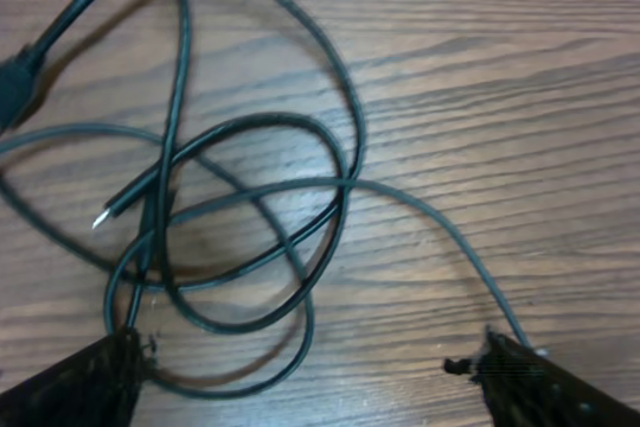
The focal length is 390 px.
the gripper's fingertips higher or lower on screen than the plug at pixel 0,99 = lower
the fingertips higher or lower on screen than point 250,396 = higher
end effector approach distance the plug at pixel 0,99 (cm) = 8.7
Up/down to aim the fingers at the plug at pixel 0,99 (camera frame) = up
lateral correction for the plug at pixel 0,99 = left
